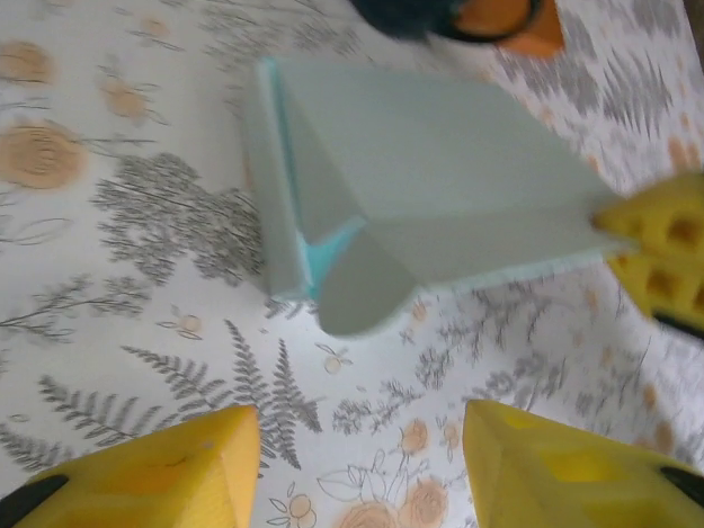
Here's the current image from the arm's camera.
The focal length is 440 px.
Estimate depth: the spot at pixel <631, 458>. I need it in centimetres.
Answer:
6.5 centimetres
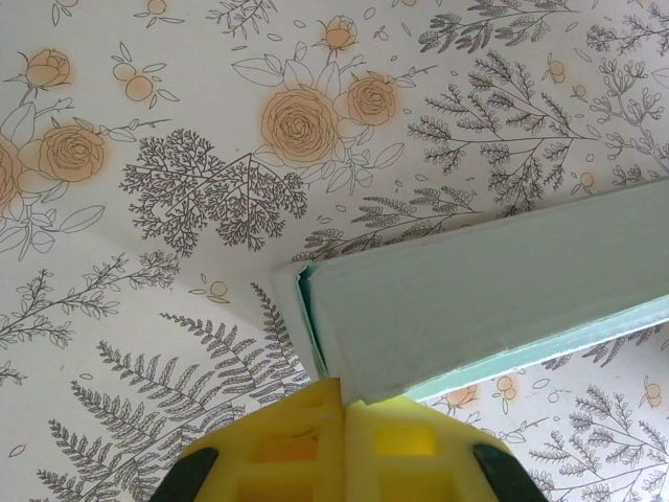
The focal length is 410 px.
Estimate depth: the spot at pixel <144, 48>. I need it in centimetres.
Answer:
19.4 centimetres
